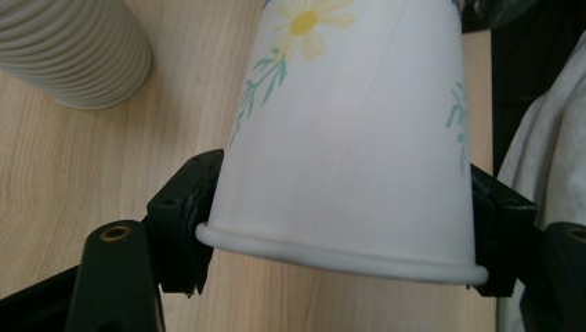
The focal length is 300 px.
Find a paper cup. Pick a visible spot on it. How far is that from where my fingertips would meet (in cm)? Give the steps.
Where the fingertips would meet: pixel (318, 186), depth: about 11.4 cm
Paper cup: pixel (346, 139), depth: about 6.3 cm
Ahead = object depth - fingertip depth = 6.3 - 11.4 = -5.1 cm
Right of the fingertips: about 0.1 cm
Down from the fingertips: about -1.3 cm
Straight-line distance = sqrt(ahead^2 + right^2 + down^2) = sqrt((-5.1)^2 + 0.1^2 + (-1.3)^2) = 5.3 cm
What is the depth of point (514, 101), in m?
0.230
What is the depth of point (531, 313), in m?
0.068
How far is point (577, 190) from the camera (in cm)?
16.4
